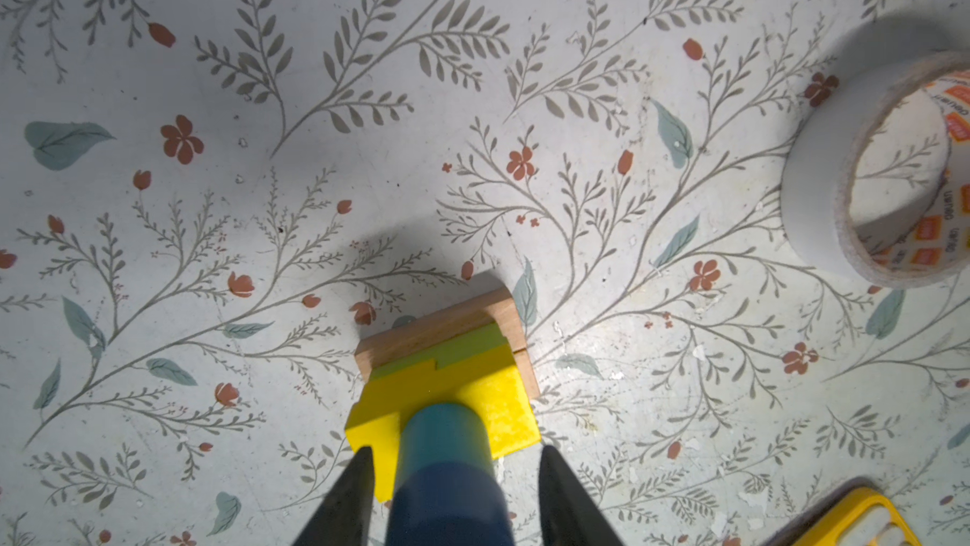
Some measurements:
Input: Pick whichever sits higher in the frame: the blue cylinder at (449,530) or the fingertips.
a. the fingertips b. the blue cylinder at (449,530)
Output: a.
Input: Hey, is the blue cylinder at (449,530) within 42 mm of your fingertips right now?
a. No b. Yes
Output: b.
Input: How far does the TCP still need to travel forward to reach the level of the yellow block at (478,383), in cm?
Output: 2.7 cm
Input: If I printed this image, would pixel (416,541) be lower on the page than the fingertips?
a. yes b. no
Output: a.
